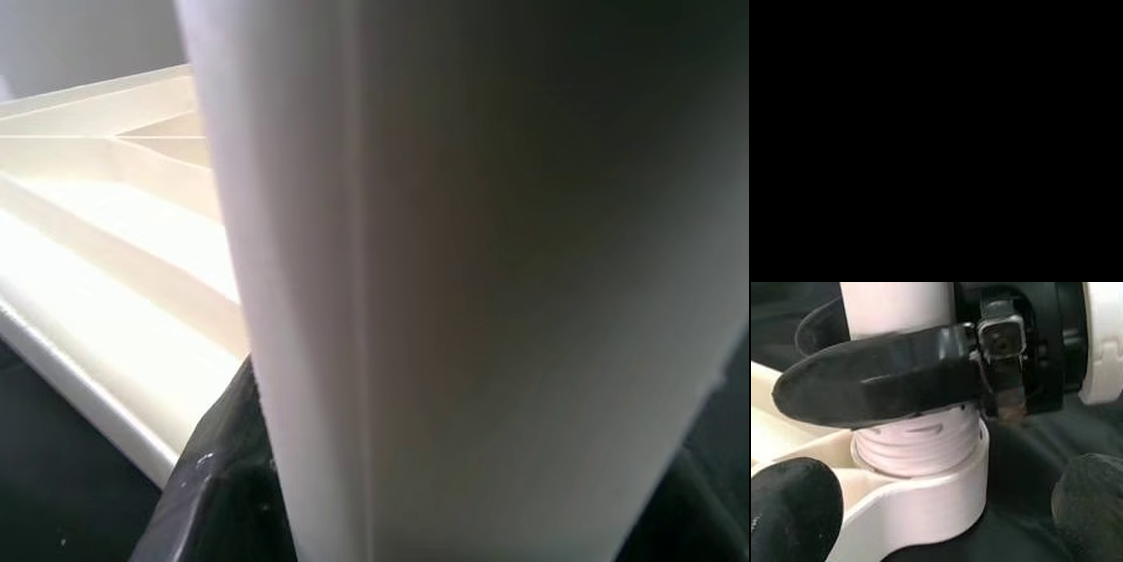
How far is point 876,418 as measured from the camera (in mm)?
152

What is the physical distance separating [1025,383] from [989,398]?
0.51 inches

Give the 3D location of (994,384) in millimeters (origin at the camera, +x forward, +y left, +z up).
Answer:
(151, -17, 11)

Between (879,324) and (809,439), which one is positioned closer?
(879,324)

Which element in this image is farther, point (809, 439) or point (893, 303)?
point (809, 439)

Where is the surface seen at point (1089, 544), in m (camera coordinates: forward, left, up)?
(0.087, -0.026, -0.021)

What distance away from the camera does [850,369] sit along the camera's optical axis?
0.146 m

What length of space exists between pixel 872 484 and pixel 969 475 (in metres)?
0.035

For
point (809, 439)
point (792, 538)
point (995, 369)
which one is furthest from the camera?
point (809, 439)

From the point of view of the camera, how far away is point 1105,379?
6.08 inches

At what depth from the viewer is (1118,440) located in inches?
9.34

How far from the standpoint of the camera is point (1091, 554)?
0.285 ft

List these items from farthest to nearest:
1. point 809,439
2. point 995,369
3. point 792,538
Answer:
point 809,439 > point 995,369 > point 792,538

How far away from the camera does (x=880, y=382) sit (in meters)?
0.144

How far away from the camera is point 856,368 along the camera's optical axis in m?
0.145

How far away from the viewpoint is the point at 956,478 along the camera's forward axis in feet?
0.603

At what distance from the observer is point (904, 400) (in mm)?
148

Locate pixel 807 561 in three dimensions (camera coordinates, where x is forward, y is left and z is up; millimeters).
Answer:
(82, 21, -23)

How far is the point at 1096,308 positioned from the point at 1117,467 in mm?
72

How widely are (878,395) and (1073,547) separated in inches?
2.88

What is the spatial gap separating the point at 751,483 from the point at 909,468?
101 millimetres

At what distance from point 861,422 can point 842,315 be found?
0.162 ft
